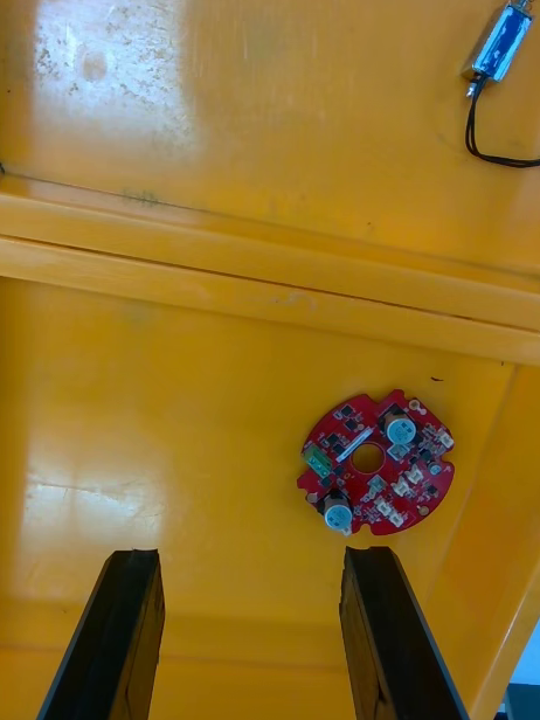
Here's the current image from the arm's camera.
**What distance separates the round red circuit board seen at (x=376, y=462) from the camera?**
About 28.8 cm.

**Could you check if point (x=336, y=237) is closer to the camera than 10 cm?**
No.

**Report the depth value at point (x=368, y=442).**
About 27.7 cm.

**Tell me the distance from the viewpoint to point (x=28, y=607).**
About 30.9 cm.

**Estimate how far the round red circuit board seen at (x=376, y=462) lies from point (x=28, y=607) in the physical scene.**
About 25.4 cm.

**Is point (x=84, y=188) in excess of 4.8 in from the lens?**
Yes.

